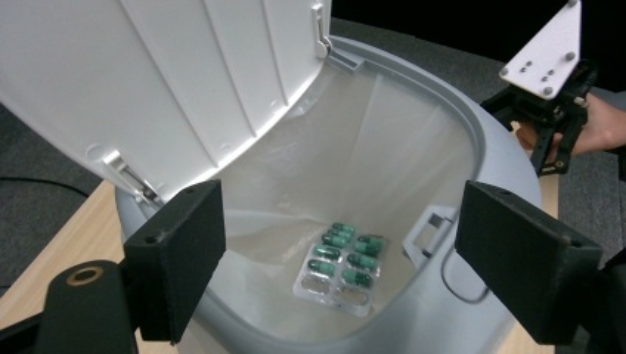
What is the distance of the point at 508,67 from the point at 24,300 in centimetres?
59.3

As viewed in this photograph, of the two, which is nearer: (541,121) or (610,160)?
(541,121)

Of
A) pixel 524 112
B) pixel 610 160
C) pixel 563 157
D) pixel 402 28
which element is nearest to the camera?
pixel 563 157

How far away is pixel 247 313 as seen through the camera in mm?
138

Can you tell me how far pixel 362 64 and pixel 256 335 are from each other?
0.572 ft

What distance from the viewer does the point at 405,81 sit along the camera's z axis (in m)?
0.207

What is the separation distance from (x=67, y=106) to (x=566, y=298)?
16.1 cm

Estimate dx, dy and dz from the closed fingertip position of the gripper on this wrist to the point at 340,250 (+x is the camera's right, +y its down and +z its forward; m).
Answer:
(0.012, 0.051, 0.142)

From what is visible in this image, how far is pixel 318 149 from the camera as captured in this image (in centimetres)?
25.5

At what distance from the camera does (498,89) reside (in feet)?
4.539

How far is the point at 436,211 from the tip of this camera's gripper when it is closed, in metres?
0.065

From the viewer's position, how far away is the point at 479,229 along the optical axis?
90 millimetres

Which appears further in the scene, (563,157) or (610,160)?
(610,160)

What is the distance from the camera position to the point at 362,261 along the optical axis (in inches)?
9.58

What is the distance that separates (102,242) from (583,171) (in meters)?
1.488

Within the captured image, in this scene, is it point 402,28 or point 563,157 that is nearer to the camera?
point 563,157

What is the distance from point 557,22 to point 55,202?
64.70 inches

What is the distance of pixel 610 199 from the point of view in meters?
1.114

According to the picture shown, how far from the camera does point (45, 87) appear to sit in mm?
109

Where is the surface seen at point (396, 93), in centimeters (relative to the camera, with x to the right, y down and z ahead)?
(5.6, -5.6, 21.4)

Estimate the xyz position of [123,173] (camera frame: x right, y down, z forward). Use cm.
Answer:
(-8.8, -0.2, 14.8)

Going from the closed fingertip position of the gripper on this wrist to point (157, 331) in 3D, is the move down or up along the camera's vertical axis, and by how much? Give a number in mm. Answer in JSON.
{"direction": "down", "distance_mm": 26}

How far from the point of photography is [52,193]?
4.320 ft

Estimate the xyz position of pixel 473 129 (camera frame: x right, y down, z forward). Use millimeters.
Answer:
(91, -27, 181)

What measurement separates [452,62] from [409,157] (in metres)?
1.467

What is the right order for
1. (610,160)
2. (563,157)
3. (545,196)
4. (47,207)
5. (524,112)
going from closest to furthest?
(563,157), (524,112), (545,196), (610,160), (47,207)

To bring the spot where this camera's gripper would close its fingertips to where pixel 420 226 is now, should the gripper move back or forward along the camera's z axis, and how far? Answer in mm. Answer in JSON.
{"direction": "forward", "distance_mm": 38}
